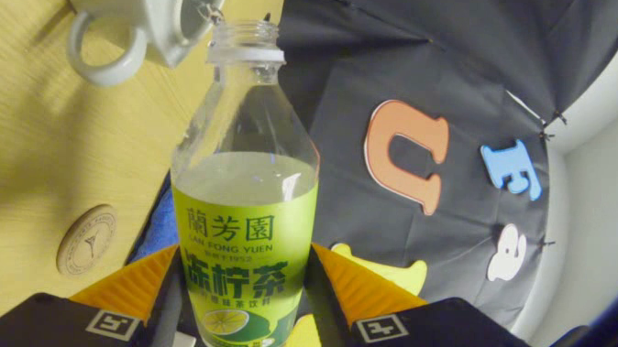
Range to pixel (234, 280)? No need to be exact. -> approximately 11cm
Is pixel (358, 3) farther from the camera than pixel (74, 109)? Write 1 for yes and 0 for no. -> 1
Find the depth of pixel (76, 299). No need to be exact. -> approximately 7cm
